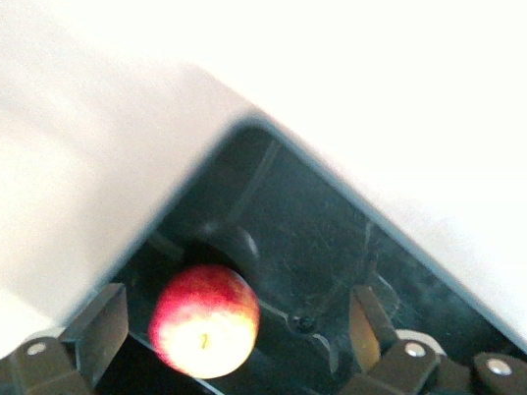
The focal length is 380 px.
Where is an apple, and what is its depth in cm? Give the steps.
Location: (203, 328)
Edge pixels: (158, 301), (255, 340)
Apparent span = √((255 − 158)² + (340 − 301)²) = 105 px
True span ≈ 7.0 cm
Depth = focal length × true span / apparent span = 380 × 7.0 / 105 = 25.3 cm
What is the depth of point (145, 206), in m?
0.293
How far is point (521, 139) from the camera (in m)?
0.271
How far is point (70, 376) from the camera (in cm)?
8.7
